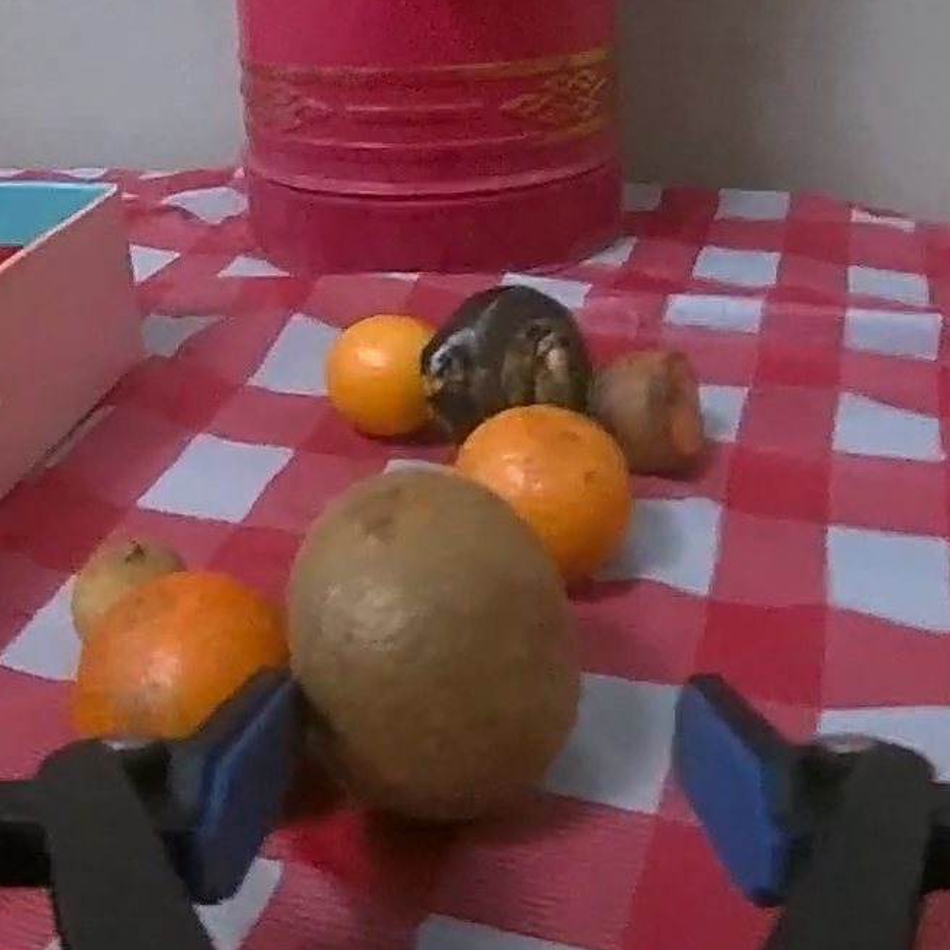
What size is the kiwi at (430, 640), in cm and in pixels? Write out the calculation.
Physical span: about 5.5 cm
Endpoints: (400, 470), (463, 820)
Span in the image = sqrt((463 - 400)^2 + (820 - 470)^2) = 356 px
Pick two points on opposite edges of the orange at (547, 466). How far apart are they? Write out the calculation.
Physical span: about 3.7 cm
Endpoints: (496, 414), (621, 542)
Span in the image = sqrt((621 - 496)^2 + (542 - 414)^2) = 179 px
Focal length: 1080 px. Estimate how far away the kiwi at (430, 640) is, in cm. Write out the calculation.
Distance = focal length * physical span / span in the image = 1080 * 5.5 / 356 = 16.7 cm
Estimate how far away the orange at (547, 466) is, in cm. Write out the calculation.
Distance = focal length * physical span / span in the image = 1080 * 3.7 / 179 = 22.3 cm
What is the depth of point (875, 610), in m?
0.22
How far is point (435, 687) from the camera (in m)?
0.15
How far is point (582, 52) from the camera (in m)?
0.36
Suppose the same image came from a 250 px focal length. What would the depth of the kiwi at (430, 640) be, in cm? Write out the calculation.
Distance = focal length * physical span / span in the image = 250 * 5.5 / 356 = 3.9 cm
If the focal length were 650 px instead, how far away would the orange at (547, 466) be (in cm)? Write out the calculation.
Distance = focal length * physical span / span in the image = 650 * 3.7 / 179 = 13.4 cm
